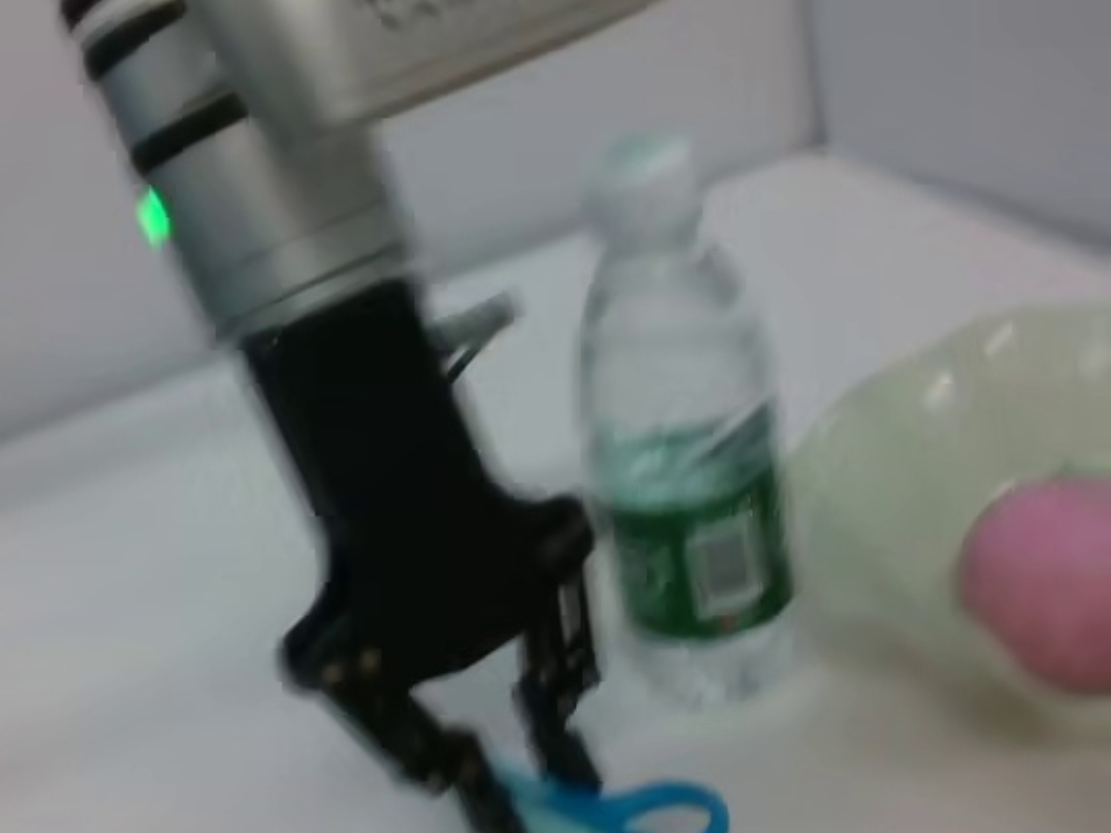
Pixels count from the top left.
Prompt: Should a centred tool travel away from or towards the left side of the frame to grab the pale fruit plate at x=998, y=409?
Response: Away from

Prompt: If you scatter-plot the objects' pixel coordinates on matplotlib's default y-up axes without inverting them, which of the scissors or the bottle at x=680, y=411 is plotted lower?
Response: The bottle

